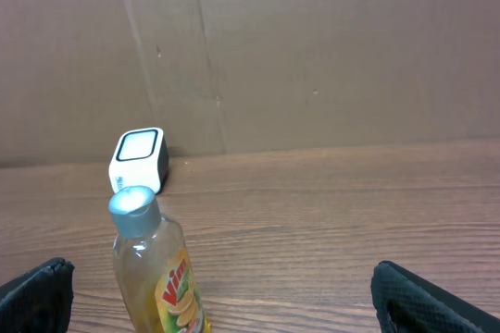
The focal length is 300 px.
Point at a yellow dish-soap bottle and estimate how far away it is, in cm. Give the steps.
Position in the image: (150, 254)
Edges: (115, 275), (187, 254)
Size in the image = √((187 - 115)² + (275 - 254)²) = 75 px
Physical size ≈ 5.3 cm
Distance = focal length × physical size / size in the image = 300 × 5.3 / 75 = 21.2 cm
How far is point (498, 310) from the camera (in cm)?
25.8
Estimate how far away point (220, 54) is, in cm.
56.8
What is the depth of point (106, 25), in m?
0.59
